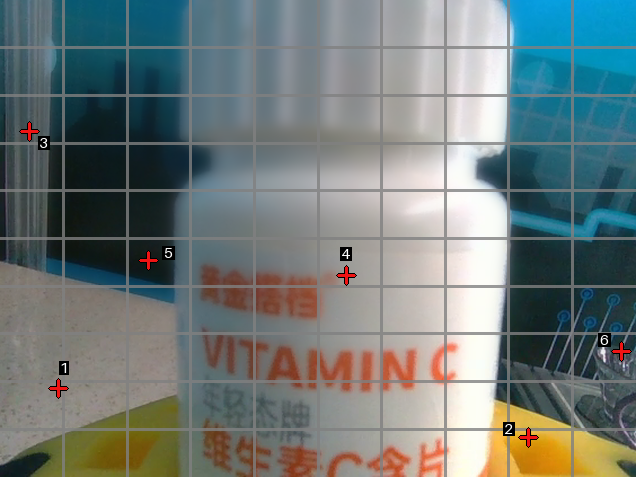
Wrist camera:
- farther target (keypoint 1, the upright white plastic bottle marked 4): Keypoint 1.
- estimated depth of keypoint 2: 68 millimeters.
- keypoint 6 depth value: 522 millimeters.
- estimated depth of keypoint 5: 668 millimeters.
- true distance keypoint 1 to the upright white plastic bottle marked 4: 453 millimeters.
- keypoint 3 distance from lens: 612 millimeters.
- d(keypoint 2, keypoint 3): 718 millimeters.
